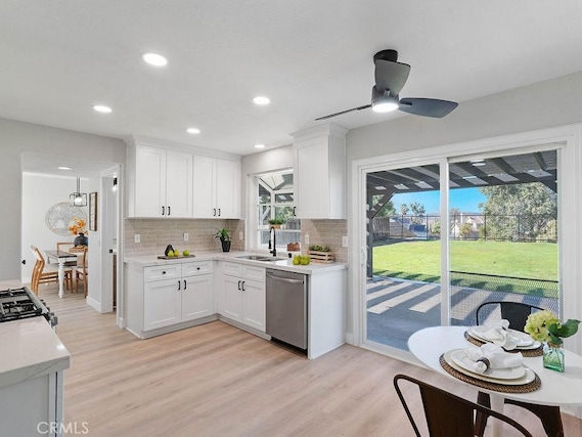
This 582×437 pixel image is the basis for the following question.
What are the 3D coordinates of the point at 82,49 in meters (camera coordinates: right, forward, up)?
(-1.34, 2.08, 1.08)

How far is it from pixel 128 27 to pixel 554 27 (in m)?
2.44

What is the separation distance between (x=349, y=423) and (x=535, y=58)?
286cm

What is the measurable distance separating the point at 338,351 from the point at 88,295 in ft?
15.2

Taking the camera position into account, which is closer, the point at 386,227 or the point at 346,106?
the point at 346,106

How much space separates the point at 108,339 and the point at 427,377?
11.9 feet

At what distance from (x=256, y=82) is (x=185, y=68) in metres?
0.54

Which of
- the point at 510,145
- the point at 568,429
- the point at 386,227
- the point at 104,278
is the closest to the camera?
the point at 568,429

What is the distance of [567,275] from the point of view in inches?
95.6

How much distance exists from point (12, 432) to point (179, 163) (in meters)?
3.86

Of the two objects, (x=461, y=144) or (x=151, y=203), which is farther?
(x=151, y=203)

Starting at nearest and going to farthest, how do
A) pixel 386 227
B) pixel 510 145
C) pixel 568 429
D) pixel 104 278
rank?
pixel 568 429 → pixel 510 145 → pixel 386 227 → pixel 104 278

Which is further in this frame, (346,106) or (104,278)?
(104,278)

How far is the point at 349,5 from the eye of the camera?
5.41 feet

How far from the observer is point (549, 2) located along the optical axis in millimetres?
1612

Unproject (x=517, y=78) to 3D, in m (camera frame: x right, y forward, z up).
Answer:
(1.75, 2.45, 1.08)

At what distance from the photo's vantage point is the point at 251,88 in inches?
105

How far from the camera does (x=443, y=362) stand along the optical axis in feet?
5.27

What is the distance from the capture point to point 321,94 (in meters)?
2.79

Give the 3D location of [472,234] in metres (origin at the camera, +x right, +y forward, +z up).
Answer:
(1.72, 3.02, -0.16)

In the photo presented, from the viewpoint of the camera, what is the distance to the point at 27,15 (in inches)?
69.0

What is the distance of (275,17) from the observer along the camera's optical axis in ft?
5.76

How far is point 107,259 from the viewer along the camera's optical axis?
518 cm
